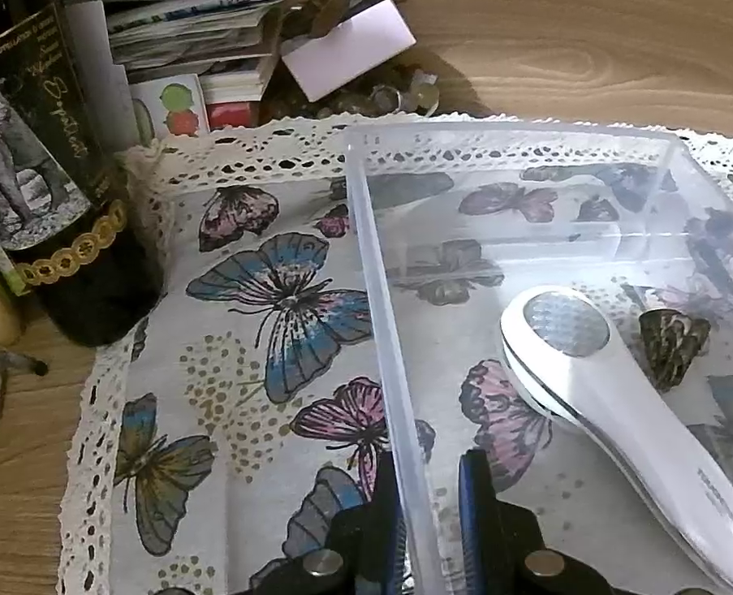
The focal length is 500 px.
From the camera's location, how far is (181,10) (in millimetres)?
208

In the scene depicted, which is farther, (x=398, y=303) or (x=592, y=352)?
(x=398, y=303)

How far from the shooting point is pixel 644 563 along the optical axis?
14.0 centimetres

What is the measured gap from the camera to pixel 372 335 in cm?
21.9

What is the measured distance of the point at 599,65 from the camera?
34.8 cm

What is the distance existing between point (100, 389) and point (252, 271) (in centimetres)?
9.6

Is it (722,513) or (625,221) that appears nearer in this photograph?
(722,513)

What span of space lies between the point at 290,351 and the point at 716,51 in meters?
0.44

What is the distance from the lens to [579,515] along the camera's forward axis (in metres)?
0.16

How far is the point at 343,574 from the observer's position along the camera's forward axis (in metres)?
0.07

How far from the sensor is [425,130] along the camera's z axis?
0.20 m

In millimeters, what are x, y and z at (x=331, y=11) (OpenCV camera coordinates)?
(-24, -156, 242)

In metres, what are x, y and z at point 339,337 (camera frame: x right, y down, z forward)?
(-0.012, 0.017, 0.218)

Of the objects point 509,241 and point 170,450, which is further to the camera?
point 509,241

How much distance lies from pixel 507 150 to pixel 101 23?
0.640 ft

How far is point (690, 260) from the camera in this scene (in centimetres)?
20.3

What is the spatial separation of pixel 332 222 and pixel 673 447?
19.7 cm

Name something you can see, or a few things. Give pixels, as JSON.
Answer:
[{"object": "clear plastic bin", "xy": [401, 336]}, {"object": "wine bottle", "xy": [21, 140]}]
